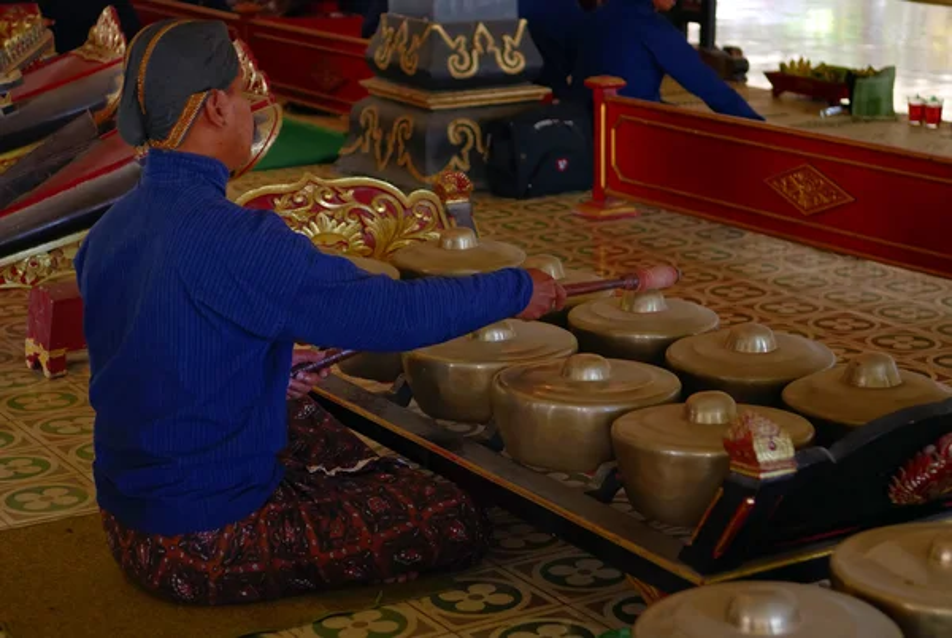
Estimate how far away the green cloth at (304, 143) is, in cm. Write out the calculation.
Opposite edges: (255, 166), (337, 157)
Physical size ≈ 36.0 cm
Size in pixels = √((337 − 255)² + (166 − 157)²) = 82 px
Focal length ≈ 1530 px
Depth = focal length × physical size / size in pixels = 1530 × 36.0 / 82 = 671.7 cm
